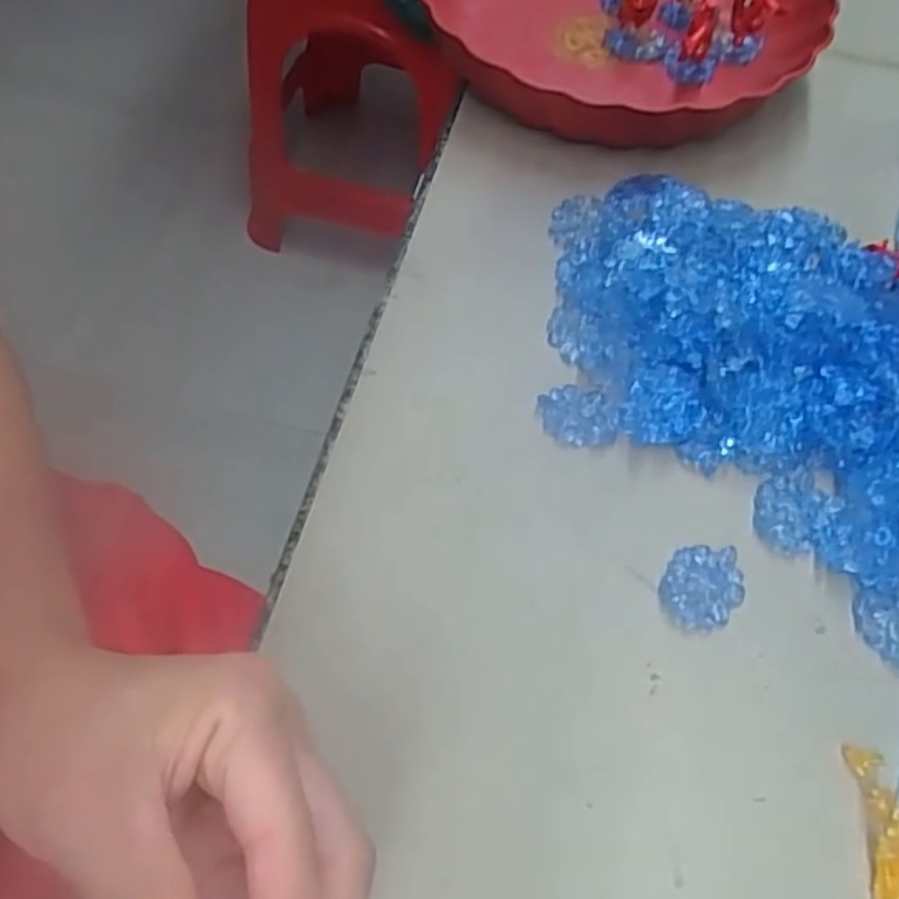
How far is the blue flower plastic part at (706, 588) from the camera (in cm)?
32.8
